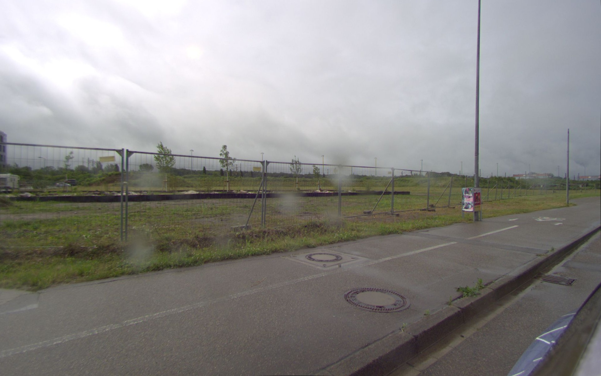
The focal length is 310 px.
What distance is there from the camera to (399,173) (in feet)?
44.6

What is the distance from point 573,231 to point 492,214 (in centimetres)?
415

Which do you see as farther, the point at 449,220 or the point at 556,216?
the point at 556,216

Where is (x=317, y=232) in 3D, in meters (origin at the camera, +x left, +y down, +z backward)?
(-0.52, 1.15, -7.66)

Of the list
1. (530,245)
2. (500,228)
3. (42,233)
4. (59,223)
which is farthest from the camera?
(59,223)

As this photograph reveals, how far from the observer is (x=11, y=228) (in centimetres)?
924

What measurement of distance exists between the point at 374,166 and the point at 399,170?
187cm

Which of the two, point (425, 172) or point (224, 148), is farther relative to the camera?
point (224, 148)

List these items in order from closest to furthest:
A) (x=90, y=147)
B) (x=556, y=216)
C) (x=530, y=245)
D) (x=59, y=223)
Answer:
1. (x=90, y=147)
2. (x=530, y=245)
3. (x=59, y=223)
4. (x=556, y=216)

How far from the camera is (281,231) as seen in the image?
7.36 meters

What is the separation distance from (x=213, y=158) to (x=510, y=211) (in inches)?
577

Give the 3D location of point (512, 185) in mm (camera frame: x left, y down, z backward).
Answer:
(-23592, 150, -33935)

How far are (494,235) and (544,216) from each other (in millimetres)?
7432

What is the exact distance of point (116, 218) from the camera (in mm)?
12499

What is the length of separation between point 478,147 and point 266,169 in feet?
28.1

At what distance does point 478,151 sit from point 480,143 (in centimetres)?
30

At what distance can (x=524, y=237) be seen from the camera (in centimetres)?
816

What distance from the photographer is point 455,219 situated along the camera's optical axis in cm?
1125

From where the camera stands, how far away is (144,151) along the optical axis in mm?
6300

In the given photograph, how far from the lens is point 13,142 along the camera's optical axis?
5532 mm

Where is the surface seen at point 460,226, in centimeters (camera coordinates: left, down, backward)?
(-521, 128, -987)

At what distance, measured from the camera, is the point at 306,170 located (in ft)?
31.9

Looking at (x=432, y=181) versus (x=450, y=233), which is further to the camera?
(x=432, y=181)
